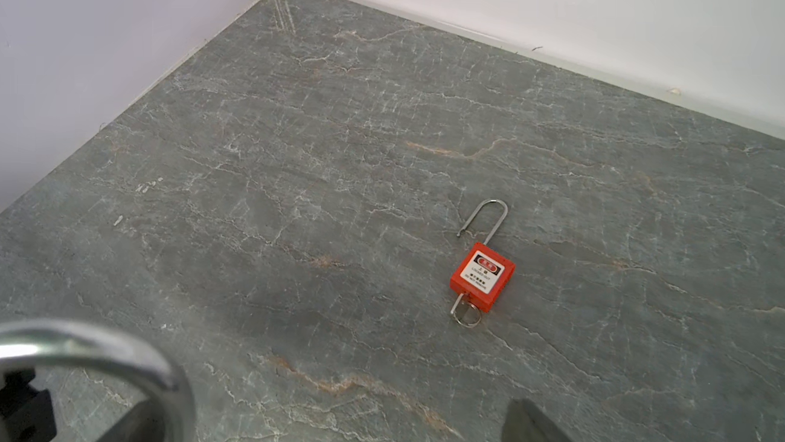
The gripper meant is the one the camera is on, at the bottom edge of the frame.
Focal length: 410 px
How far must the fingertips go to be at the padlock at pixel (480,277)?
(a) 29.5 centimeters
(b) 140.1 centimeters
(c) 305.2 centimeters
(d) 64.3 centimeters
a
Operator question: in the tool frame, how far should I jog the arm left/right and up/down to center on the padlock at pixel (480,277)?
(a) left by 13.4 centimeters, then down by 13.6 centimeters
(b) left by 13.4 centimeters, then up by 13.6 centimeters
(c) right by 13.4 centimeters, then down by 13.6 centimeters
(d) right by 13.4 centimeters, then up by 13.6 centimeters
c
